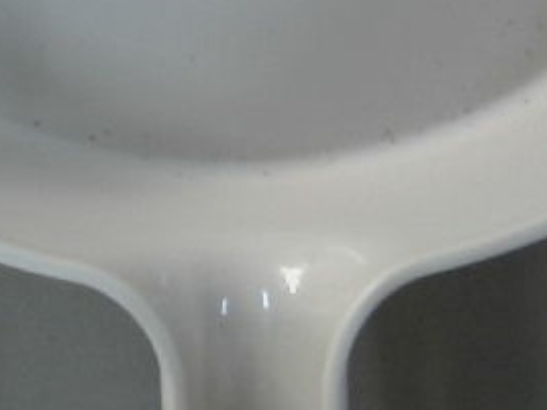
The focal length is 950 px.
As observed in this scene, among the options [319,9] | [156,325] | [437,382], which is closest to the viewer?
[156,325]

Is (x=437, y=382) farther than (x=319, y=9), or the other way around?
(x=437, y=382)

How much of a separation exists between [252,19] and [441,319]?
8.1cm

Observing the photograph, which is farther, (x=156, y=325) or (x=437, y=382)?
(x=437, y=382)

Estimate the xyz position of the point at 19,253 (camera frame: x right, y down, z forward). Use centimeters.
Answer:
(-4.2, 0.8, 15.4)

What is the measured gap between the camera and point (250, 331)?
0.16 m

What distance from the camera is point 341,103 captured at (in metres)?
0.20

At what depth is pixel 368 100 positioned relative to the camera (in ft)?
0.67

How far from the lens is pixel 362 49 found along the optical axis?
204mm

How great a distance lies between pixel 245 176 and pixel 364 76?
0.03m

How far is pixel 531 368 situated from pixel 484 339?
1.3 cm

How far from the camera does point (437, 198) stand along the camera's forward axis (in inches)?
6.97

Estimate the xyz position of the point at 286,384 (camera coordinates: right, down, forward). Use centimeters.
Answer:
(0.2, 2.9, 15.4)

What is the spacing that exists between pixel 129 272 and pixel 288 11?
0.07 meters

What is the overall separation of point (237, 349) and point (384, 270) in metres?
0.03

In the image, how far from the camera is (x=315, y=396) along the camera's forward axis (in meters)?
0.15

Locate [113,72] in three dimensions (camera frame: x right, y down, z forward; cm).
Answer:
(-3.4, -2.8, 20.3)

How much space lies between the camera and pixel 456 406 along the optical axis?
227 mm

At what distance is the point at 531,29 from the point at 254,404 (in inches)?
3.99

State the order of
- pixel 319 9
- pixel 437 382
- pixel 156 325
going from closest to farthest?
pixel 156 325 → pixel 319 9 → pixel 437 382

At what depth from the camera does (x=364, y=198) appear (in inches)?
7.20

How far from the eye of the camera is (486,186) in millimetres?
176
